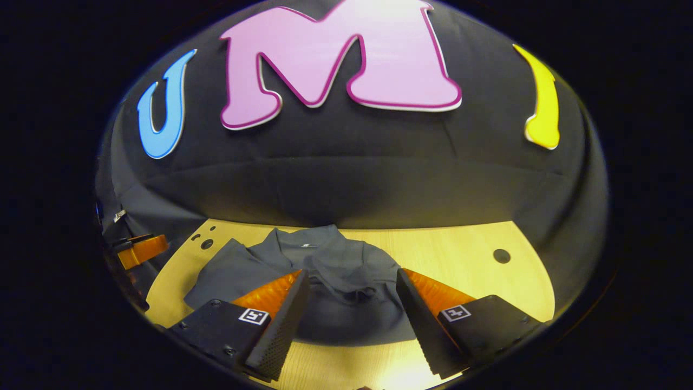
From the camera, how far is the spot at pixel x=329, y=287?
0.283 metres

As seen in the photo, which lies farther from the camera: the spot at pixel x=386, y=196 or the spot at pixel x=418, y=227?
the spot at pixel x=418, y=227

Using depth, how far is the spot at pixel x=386, y=196 from the spot at pixel x=299, y=101?
0.238 metres

How far away from the viewer does the spot at pixel x=332, y=320 sit?
0.215 metres

